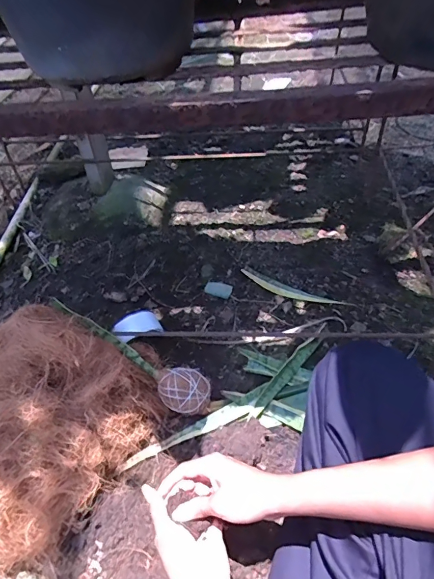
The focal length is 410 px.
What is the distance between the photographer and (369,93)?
0.326m

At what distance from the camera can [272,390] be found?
667 mm

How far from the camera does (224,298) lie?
827 millimetres

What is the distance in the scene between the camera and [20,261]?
3.108 ft

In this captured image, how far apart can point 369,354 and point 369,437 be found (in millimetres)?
99

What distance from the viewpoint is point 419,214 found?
98.2 centimetres

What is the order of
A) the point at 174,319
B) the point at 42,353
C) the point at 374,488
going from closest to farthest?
the point at 374,488
the point at 42,353
the point at 174,319

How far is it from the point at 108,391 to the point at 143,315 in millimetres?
191

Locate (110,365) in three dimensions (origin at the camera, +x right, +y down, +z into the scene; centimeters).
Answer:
(-15.2, 10.9, 58.1)

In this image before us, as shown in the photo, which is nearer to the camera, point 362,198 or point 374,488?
point 374,488

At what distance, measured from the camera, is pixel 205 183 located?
1.109 metres

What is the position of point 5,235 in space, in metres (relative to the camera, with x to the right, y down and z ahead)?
(-0.511, -0.131, 0.984)

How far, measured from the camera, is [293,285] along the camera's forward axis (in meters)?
0.836

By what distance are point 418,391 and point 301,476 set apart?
179mm

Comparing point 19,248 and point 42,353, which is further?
point 19,248

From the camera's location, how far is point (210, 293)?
83.9 centimetres

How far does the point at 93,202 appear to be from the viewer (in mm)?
1001

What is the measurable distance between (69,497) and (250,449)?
25.0 cm

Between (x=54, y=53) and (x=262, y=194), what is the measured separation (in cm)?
76.4

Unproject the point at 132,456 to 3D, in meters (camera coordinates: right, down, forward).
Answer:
(-0.128, 0.252, 0.614)

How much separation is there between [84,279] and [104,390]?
39.5cm

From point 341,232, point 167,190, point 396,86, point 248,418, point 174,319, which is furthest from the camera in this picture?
point 167,190

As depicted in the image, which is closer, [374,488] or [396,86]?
[396,86]
